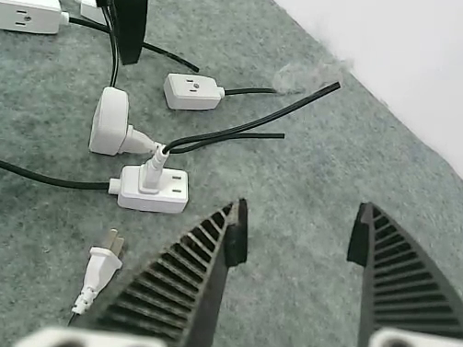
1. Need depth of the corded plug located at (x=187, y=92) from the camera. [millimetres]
382
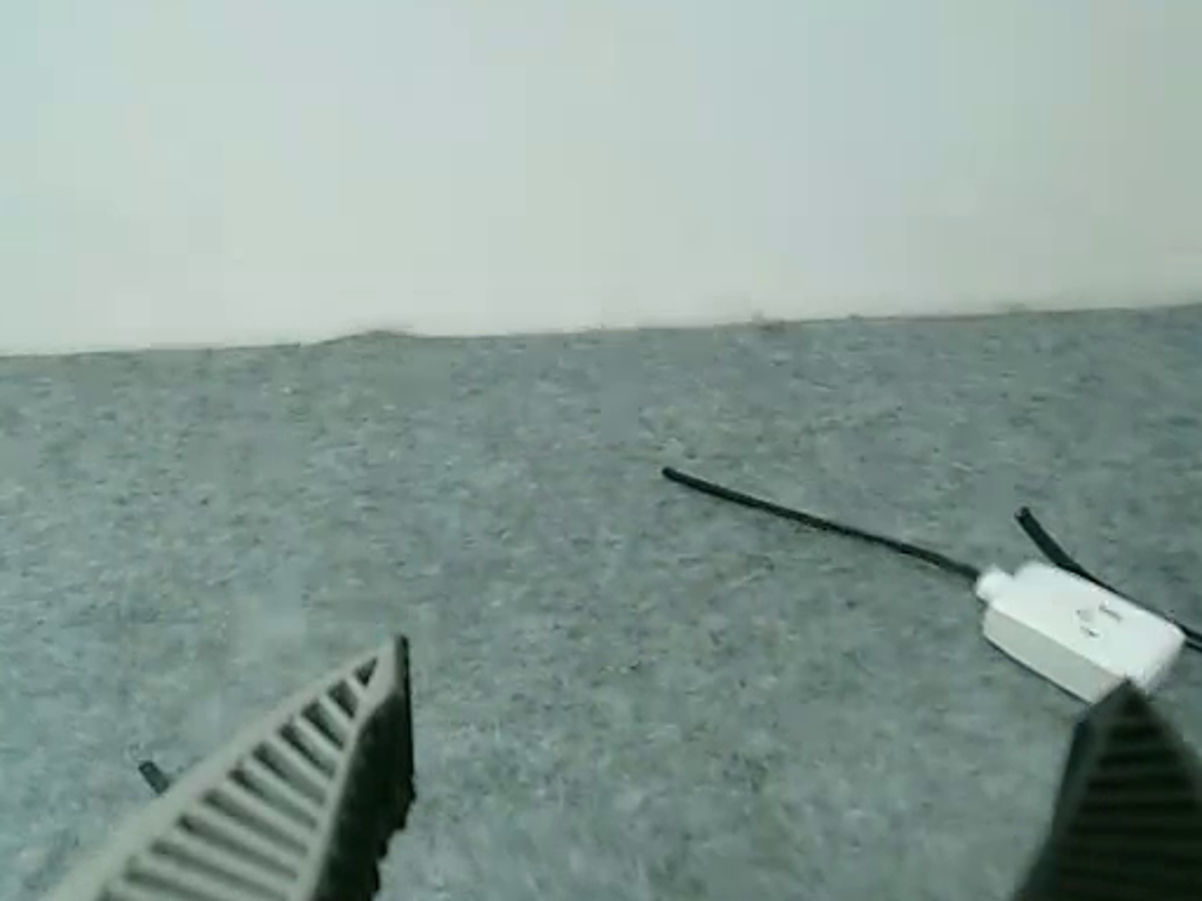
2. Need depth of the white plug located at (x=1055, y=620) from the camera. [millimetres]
325
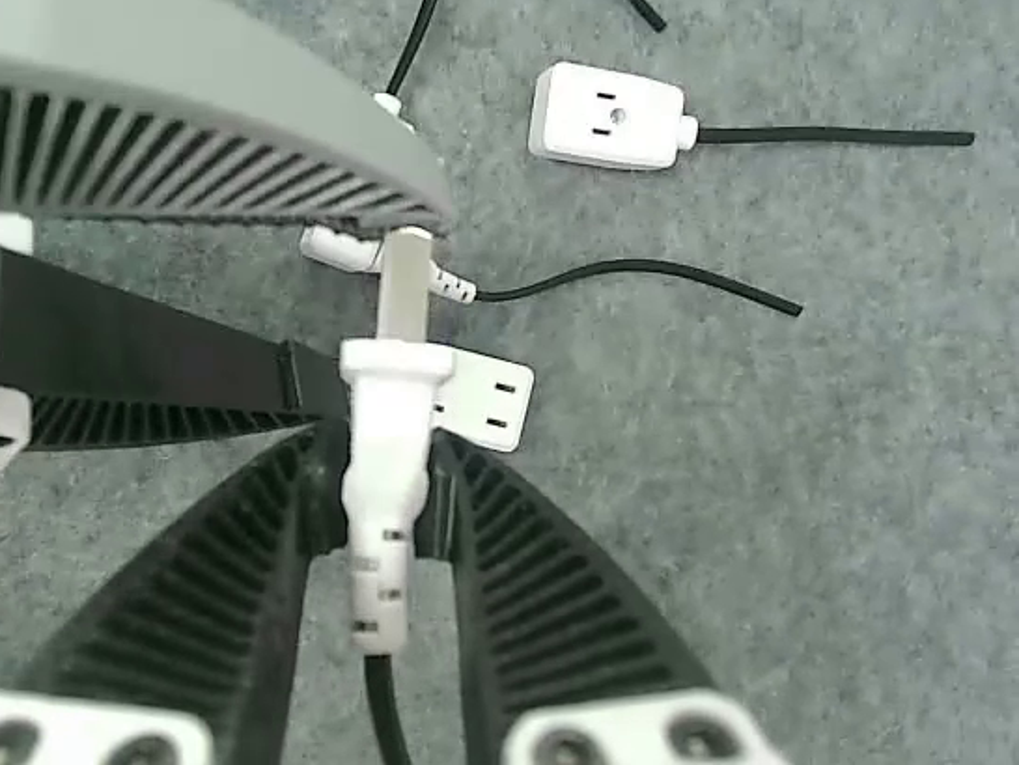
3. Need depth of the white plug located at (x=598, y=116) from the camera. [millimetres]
285
